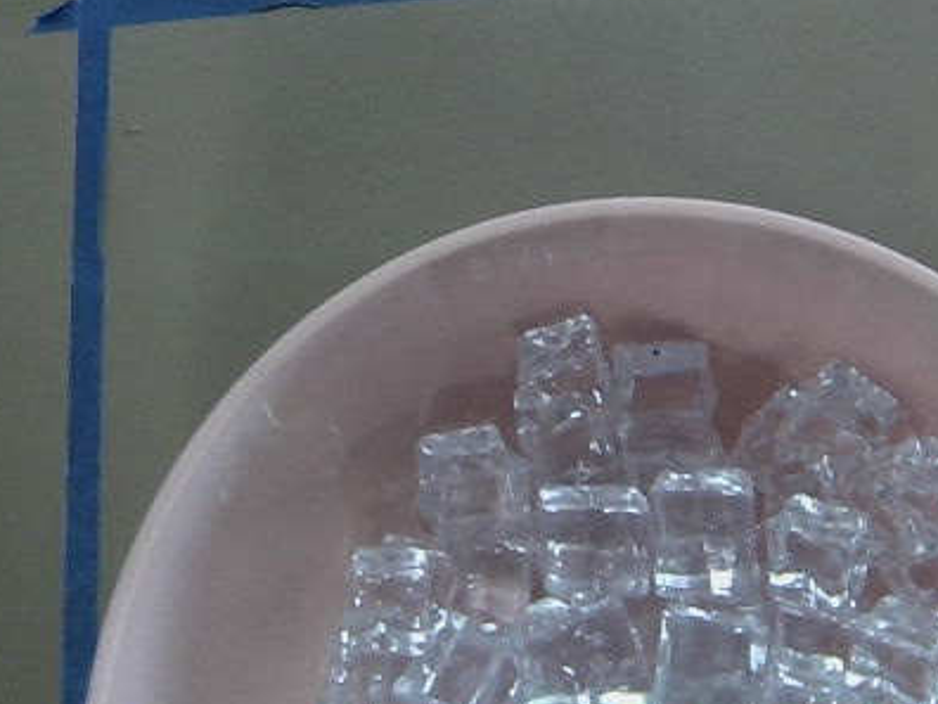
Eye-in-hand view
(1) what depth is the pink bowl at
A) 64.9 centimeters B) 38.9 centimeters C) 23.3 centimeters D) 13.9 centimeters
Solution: C
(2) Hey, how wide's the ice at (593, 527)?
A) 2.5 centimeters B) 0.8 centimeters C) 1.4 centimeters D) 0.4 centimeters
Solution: A
